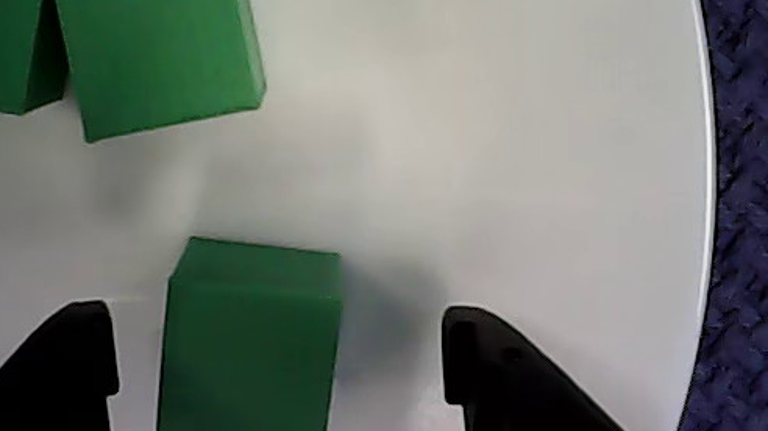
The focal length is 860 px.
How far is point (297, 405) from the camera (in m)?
0.10
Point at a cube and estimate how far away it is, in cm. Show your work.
Location: (253, 314)
Opposite edges: (164, 336), (334, 355)
Span in the image = √((334 - 164)² + (355 - 336)²) = 171 px
True span ≈ 2.0 cm
Depth = focal length × true span / span in the image = 860 × 2.0 / 171 = 10.1 cm
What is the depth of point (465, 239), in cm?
11.2
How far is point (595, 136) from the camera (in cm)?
10.5
